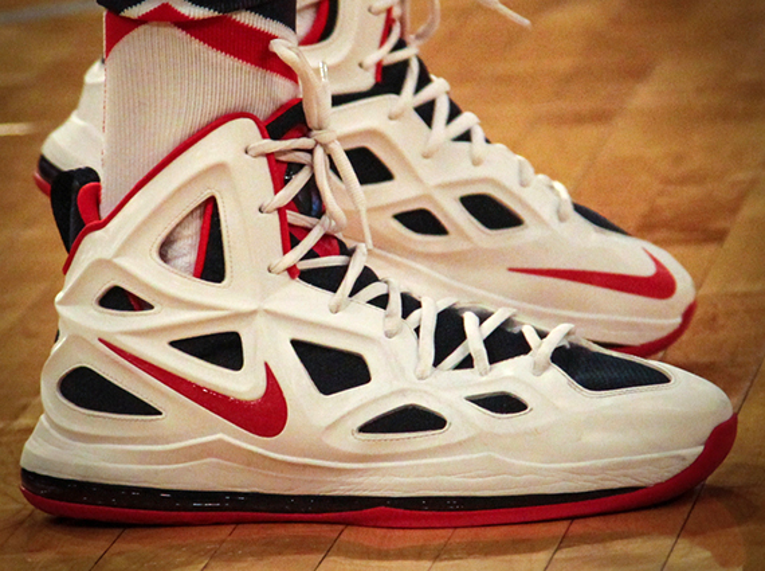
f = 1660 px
Say the depth of the white basketball sneaker @ (322,366). Measure in centimetres. Format: JSON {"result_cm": 76.1}
Okay, and how long is the white midsole @ (333,476), in centimetres? Format: JSON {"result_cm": 30.8}
Give an estimate of the distance between the white midsole @ (333,476) and the white basketball sneaker @ (322,366). Measure in centimetres. Format: JSON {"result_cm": 5.2}
Quick question, how long is the white basketball sneaker @ (322,366), in centimetres? Format: JSON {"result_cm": 30.9}
If you measured the red outsole @ (419,517) with a tape, what would you get along its longest side, in centimetres? Format: JSON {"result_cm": 31.4}
distance from camera to the white midsole @ (333,476), in centimetres? Format: JSON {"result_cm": 76.7}
